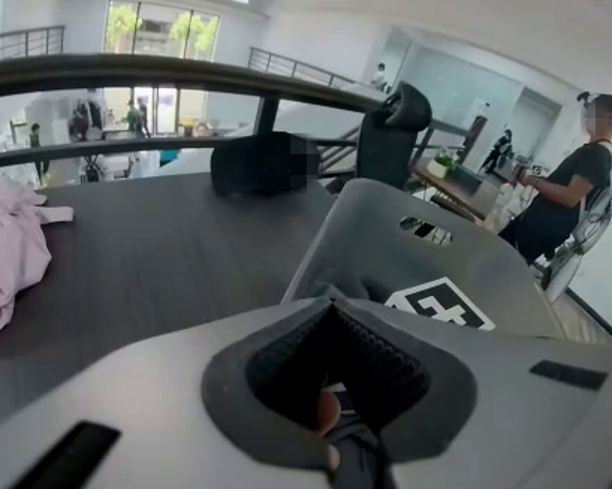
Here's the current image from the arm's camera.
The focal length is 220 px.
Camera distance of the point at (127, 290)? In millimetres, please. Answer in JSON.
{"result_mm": 308}
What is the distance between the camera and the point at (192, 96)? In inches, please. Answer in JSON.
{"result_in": 199.7}
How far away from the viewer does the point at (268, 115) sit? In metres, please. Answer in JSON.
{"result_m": 0.636}
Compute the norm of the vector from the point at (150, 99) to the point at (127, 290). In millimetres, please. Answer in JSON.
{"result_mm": 7225}
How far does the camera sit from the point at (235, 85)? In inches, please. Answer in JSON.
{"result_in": 19.7}
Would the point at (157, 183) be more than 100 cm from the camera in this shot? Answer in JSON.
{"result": false}
